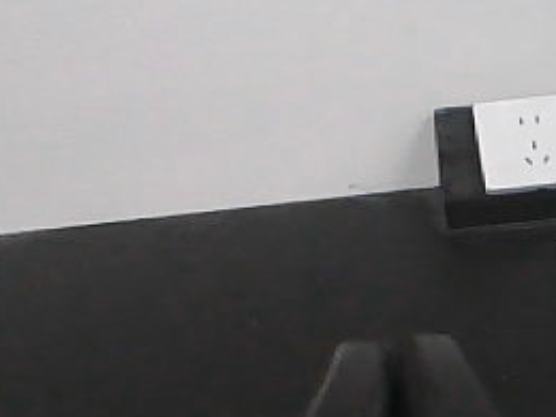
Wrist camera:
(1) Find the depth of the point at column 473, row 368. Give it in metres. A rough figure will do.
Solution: Maybe 0.61 metres.
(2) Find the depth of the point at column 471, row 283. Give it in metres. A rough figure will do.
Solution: Maybe 0.70 metres.
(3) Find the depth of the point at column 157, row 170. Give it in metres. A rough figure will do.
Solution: Maybe 0.88 metres.
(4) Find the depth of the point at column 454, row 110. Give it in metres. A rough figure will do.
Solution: Maybe 0.82 metres.
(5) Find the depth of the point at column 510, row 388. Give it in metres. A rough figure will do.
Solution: Maybe 0.58 metres.
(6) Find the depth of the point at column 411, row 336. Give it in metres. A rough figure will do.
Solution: Maybe 0.65 metres.
